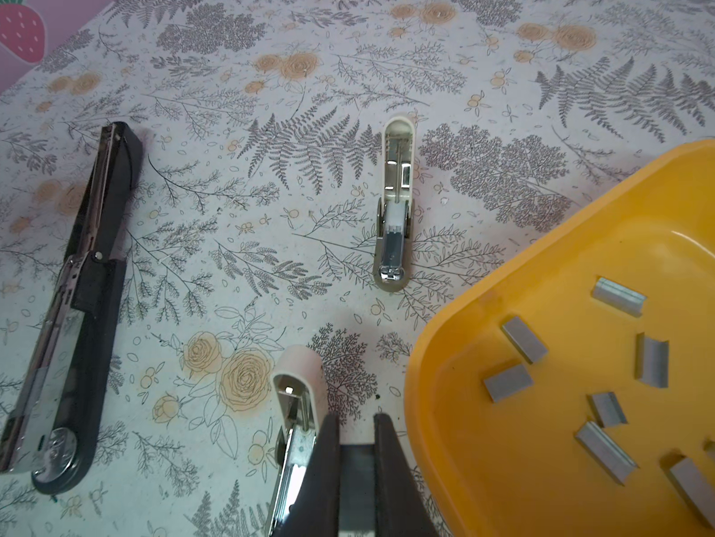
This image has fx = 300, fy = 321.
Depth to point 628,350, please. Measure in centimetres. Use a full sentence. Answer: Looking through the camera, point 628,350 is about 18.4 cm away.
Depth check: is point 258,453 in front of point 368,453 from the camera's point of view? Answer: No.
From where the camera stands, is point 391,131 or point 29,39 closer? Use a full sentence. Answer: Weighing point 391,131 against point 29,39 for camera distance, the nearer is point 391,131.
